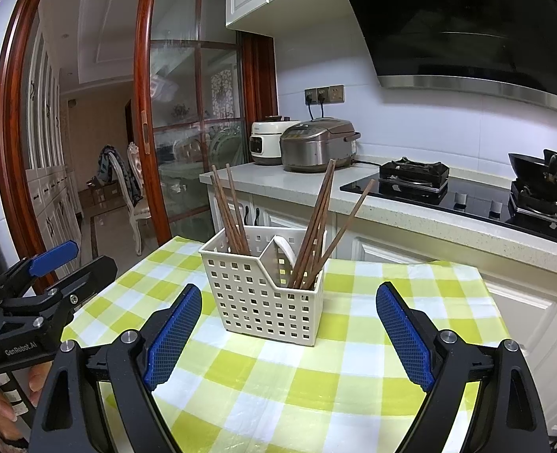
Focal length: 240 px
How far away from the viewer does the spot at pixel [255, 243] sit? 35.6 centimetres
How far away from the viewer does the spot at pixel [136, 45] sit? 82.1 centimetres
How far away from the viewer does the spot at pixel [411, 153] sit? 94.7 centimetres
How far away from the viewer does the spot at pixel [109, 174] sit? 188.6 centimetres
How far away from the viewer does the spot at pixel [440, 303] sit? 34.4 centimetres
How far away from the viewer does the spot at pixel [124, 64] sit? 314.6 centimetres
